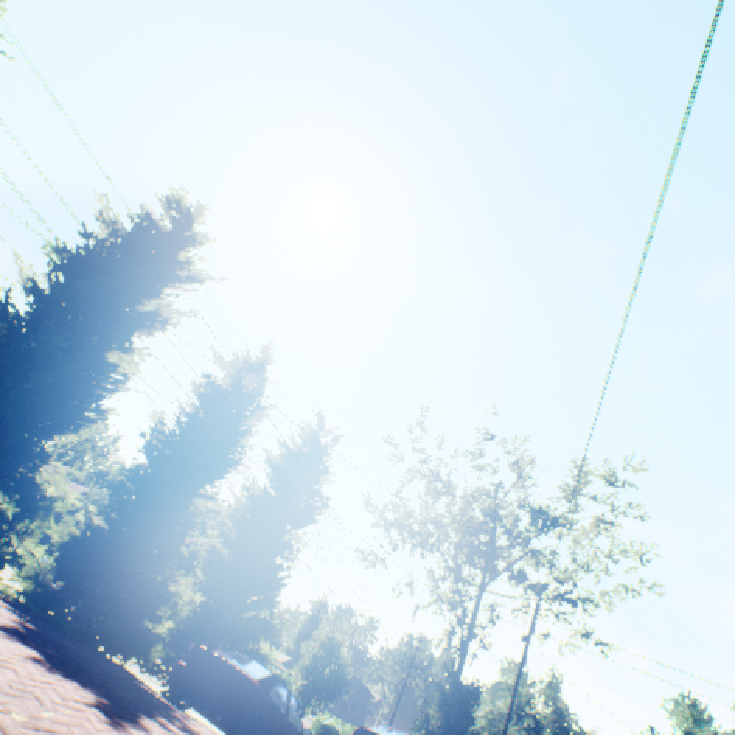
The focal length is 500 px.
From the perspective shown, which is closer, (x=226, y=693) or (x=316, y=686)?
(x=226, y=693)

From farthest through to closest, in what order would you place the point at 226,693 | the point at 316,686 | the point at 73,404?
the point at 316,686
the point at 73,404
the point at 226,693

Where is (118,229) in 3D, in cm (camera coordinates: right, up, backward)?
(-625, 340, -1227)

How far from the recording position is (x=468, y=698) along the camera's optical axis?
25.0 m

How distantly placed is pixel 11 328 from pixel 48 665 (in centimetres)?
829

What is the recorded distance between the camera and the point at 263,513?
62.2ft

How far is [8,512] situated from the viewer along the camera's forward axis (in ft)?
27.1

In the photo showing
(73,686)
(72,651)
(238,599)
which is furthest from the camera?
(238,599)

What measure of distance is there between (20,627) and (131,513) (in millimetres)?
7088

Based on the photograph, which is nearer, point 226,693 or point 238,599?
point 226,693

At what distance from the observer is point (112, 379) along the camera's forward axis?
452 inches

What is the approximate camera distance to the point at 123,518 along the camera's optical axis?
12823mm

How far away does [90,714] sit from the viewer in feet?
13.0

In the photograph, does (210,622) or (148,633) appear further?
(210,622)

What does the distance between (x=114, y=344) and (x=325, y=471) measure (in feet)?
36.7

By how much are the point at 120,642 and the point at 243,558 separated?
20.4 ft

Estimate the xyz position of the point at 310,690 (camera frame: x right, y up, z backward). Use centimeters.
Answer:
(-340, -1891, -2730)

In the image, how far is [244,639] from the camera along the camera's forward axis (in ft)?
54.8

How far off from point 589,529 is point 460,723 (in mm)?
13980

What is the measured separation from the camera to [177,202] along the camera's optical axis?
43.6ft

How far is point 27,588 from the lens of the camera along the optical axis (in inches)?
465

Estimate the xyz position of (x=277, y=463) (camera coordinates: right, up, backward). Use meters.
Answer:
(-3.77, -4.04, -19.95)

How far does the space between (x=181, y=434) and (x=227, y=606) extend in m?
7.17
